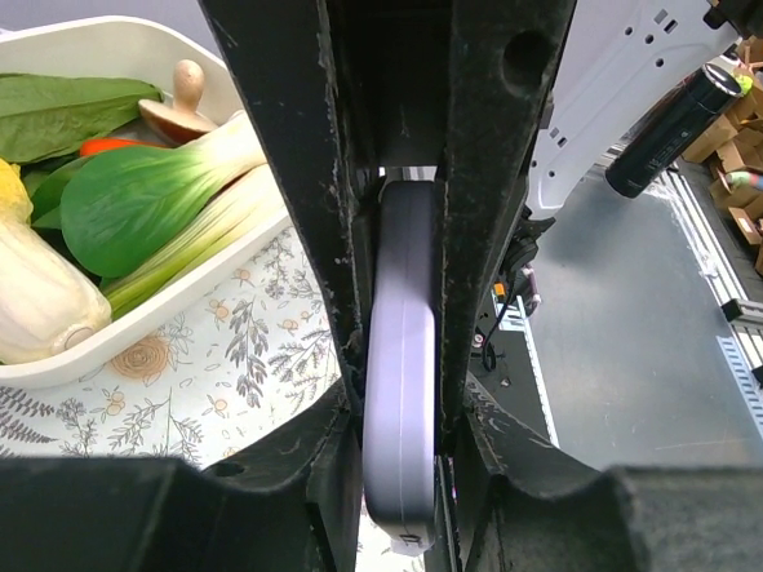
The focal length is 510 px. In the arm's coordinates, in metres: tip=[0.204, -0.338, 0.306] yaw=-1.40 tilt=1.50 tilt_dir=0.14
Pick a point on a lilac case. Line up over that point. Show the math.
Lilac case: pixel (400, 399)
Going straight down, the gripper lands at: (408, 379)
Offset right in the picture ≈ -0.019 m
Offset up in the picture ≈ -0.032 m
Picture right, in the arm's axes = (cos(yaw), sin(yaw)) = (cos(-1.40), sin(-1.40)) = (0.170, -0.985)
Picture up, in the arm's axes = (-sin(yaw), cos(yaw)) = (0.985, 0.170)
Move = offset right × picture right + offset up × picture up = -0.019 × (0.170, -0.985) + (-0.032) × (0.985, 0.170) = (-0.035, 0.013) m
Goal = tip + move = (0.204, -0.338) + (-0.035, 0.013) = (0.169, -0.325) m
Distance to move = √((-0.035)² + 0.013²) = 0.037 m
Lined up before the move (within 0.02 m)? 0.037 ≥ 0.02, so no
